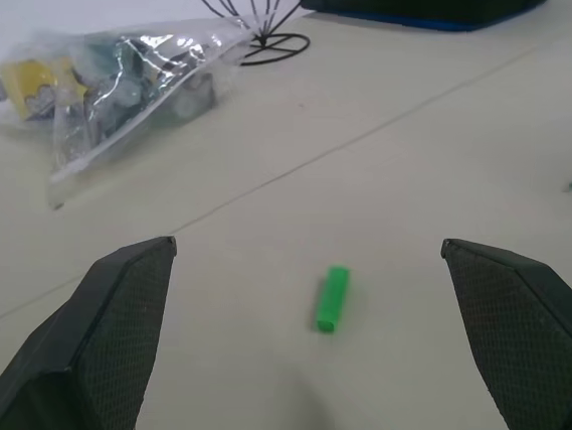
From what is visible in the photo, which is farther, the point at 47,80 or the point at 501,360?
the point at 47,80

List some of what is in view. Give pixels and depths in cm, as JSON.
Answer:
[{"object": "green block", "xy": [333, 298], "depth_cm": 18.1}]

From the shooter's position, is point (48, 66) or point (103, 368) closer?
point (103, 368)

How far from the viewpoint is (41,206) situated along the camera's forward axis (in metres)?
0.31

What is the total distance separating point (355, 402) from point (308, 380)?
0.02 metres

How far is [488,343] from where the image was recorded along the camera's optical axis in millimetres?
82

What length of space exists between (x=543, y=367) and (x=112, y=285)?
73 mm

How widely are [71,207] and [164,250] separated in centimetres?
24.6

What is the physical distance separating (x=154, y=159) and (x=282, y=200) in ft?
0.45

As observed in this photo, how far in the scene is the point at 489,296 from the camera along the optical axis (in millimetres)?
83

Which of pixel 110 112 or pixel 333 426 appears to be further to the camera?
pixel 110 112

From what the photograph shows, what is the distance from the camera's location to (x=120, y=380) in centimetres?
6.6

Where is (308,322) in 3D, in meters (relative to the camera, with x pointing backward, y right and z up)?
(-0.181, 0.010, -0.049)

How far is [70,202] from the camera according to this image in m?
0.30

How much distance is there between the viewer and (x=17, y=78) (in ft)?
1.25

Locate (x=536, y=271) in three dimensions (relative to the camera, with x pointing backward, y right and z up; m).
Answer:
(-0.074, 0.046, -0.010)

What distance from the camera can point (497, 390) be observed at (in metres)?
0.08

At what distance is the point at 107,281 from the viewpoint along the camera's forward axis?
6.9 centimetres
